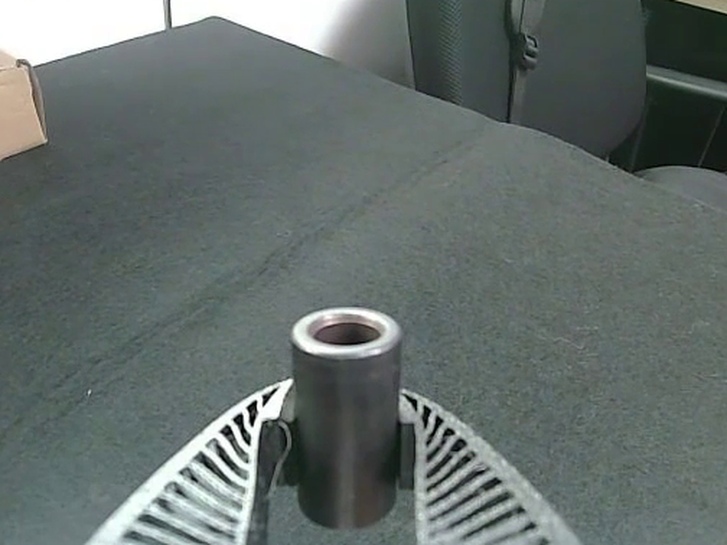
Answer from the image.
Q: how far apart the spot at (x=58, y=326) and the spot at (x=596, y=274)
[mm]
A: I get 301 mm.
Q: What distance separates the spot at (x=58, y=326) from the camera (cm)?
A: Depth: 33.7 cm.
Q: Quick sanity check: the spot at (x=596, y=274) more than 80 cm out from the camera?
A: No
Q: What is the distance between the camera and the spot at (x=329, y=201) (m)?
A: Approximately 0.438 m.
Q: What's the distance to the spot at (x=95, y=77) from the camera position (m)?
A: 0.571 m or so.
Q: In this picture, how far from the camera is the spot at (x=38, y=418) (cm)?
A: 29.3 cm, roughly.
